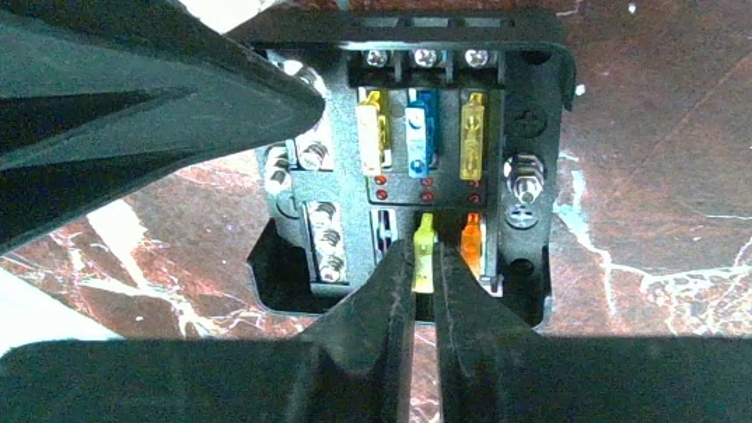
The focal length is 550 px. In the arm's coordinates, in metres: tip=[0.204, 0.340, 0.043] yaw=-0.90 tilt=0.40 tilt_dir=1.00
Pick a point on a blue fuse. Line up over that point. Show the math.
Blue fuse: pixel (420, 115)
Going straight down, the gripper lands at: (425, 192)
Error right in the image ≈ 0.003 m
Error up in the image ≈ 0.038 m
Image right, in the arm's axes = (cos(yaw), sin(yaw)) = (cos(-0.90), sin(-0.90)) = (0.622, -0.783)
Image up, in the arm's axes = (-sin(yaw), cos(yaw)) = (0.783, 0.622)
Move = error right · image right + error up · image up = 0.003 · (0.622, -0.783) + 0.038 · (0.783, 0.622) = (0.032, 0.021) m
New position = tip + move = (0.204, 0.340) + (0.032, 0.021) = (0.236, 0.361) m
Distance to move = √(0.032² + 0.021²) = 0.038 m
Lined up before moving (within 0.02 m)? 0.038 ≥ 0.02, so no
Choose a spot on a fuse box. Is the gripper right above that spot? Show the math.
Fuse box: pixel (430, 150)
Going straight down, the gripper lands at: (425, 192)
Error right in the image ≈ 0.005 m
Error up in the image ≈ 0.028 m
Image right, in the arm's axes = (cos(yaw), sin(yaw)) = (cos(-0.90), sin(-0.90)) = (0.622, -0.783)
Image up, in the arm's axes = (-sin(yaw), cos(yaw)) = (0.783, 0.622)
Move = error right · image right + error up · image up = 0.005 · (0.622, -0.783) + 0.028 · (0.783, 0.622) = (0.025, 0.014) m
New position = tip + move = (0.204, 0.340) + (0.025, 0.014) = (0.229, 0.354) m
Distance to move = √(0.025² + 0.014²) = 0.029 m
Lined up (within 0.02 m)? 0.029 ≥ 0.02, so no
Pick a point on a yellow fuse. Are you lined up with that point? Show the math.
Yellow fuse: pixel (474, 109)
Going straight down, the gripper lands at: (425, 192)
Error right in the image ≈ 0.016 m
Error up in the image ≈ 0.041 m
Image right, in the arm's axes = (cos(yaw), sin(yaw)) = (cos(-0.90), sin(-0.90)) = (0.622, -0.783)
Image up, in the arm's axes = (-sin(yaw), cos(yaw)) = (0.783, 0.622)
Move = error right · image right + error up · image up = 0.016 · (0.622, -0.783) + 0.041 · (0.783, 0.622) = (0.042, 0.013) m
New position = tip + move = (0.204, 0.340) + (0.042, 0.013) = (0.246, 0.353) m
Distance to move = √(0.042² + 0.013²) = 0.044 m
Lined up (within 0.02 m)? 0.044 ≥ 0.02, so no
